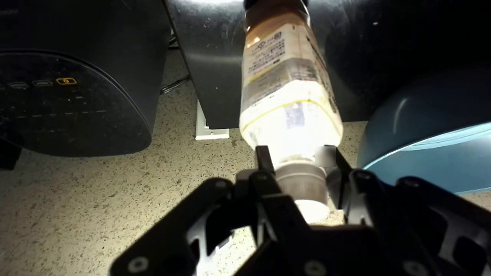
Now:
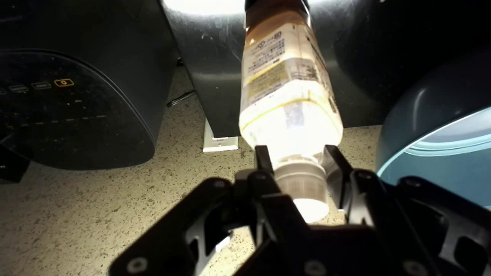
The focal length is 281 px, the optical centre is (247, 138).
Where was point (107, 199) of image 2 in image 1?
[103, 185]
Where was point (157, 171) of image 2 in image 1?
[151, 158]
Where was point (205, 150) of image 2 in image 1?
[197, 138]
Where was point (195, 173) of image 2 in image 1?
[188, 160]
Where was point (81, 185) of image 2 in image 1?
[75, 171]
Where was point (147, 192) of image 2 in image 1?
[143, 178]
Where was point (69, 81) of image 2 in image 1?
[71, 80]
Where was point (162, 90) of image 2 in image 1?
[156, 80]
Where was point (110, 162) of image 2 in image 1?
[106, 150]
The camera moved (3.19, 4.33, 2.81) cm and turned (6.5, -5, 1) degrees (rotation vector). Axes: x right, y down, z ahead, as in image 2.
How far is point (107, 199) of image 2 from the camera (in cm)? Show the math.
In image 1: (103, 185)
Lens distortion: small
Without the rotation = (103, 185) rotated by (-6.5, 5, -1) degrees = (131, 218)
Parallax in x = 131 - 107 = 24 px
Pixels from centre = 131 - 247 = -116 px
Depth = (focal length * move right - pixels from centre * move ahead) / parallax = (281 * 3.19 - (-116) * 2.81) / 24 = (896.39 - (-325.96)) / 24 = 1222.35 / 24 = 50.9 cm
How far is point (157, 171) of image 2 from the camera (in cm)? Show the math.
In image 1: (151, 158)
Lens distortion: small
Without the rotation = (151, 158) rotated by (-6.5, 5, -1) degrees = (177, 191)
Parallax in x = 177 - 157 = 20 px
Pixels from centre = 177 - 247 = -70 px
Depth = (focal length * move right - pixels from centre * move ahead) / parallax = (281 * 3.19 - (-70) * 2.81) / 20 = (896.39 - (-196.7)) / 20 = 1093.09 / 20 = 54.7 cm
